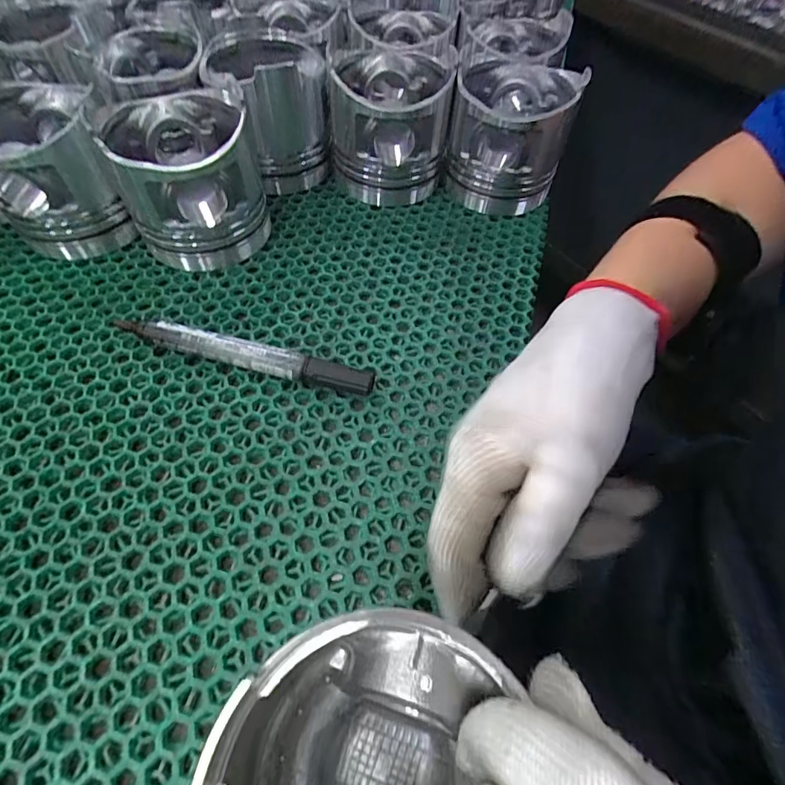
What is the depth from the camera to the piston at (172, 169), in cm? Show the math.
Edge pixels: (166, 94), (210, 271)
Physical span parallel to the image plane ≈ 12.1 cm
Apparent span = √((210 - 166)² + (271 - 94)²) = 182 px
Focal length ≈ 450 px
Depth = focal length × physical span / apparent span = 450 × 12.1 / 182 = 29.9 cm
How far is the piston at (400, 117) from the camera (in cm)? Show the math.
Edge pixels: (393, 48), (393, 207)
Physical span parallel to the image plane ≈ 12.5 cm
Apparent span = 207 - 48 = 159 px
Depth = focal length × physical span / apparent span = 450 × 12.5 / 159 = 35.4 cm
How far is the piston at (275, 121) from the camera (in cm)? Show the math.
Edge pixels: (234, 31), (319, 185)
Physical span parallel to the image plane ≈ 13.8 cm
Apparent span = √((319 - 234)² + (185 - 31)²) = 176 px
Depth = focal length × physical span / apparent span = 450 × 13.8 / 176 = 35.3 cm
